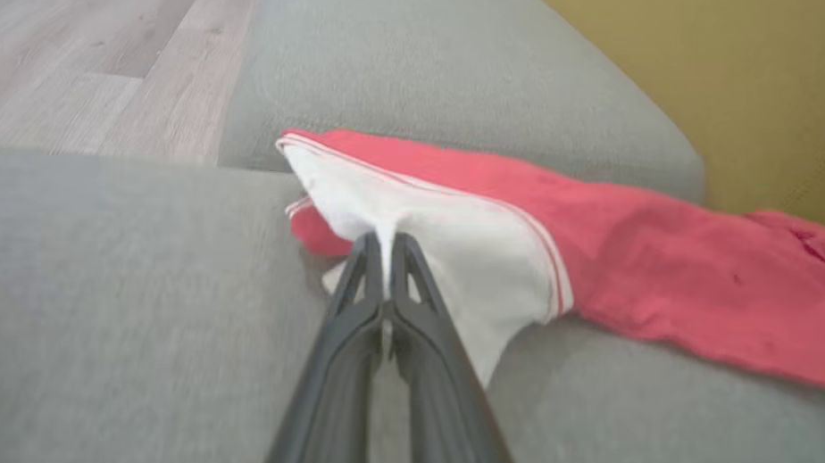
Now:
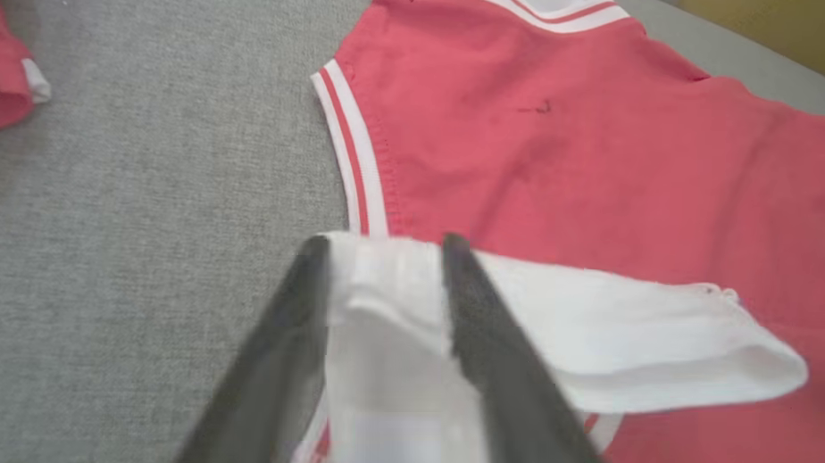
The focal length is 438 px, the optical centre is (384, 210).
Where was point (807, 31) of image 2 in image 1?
out of view
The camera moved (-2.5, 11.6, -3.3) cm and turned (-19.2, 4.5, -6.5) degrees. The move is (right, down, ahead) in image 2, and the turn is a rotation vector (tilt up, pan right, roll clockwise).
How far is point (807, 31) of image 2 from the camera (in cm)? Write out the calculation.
Match in image 1: out of view, so can't triangulate
Estimated depth ≈ 52.0 cm
